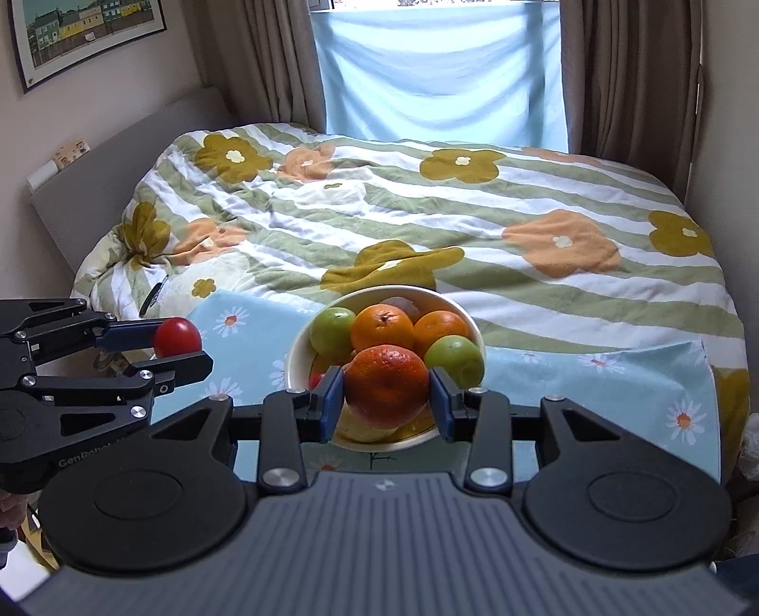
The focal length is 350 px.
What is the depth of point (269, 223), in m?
1.01
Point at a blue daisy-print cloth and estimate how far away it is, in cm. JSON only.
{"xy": [657, 392], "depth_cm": 27.8}
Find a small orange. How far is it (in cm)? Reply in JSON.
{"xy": [380, 323], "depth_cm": 31.2}
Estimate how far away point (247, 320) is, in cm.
44.9
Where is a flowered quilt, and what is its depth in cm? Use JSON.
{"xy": [562, 253], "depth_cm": 70.1}
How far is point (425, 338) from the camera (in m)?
0.33
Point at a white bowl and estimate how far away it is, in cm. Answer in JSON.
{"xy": [301, 356], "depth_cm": 36.2}
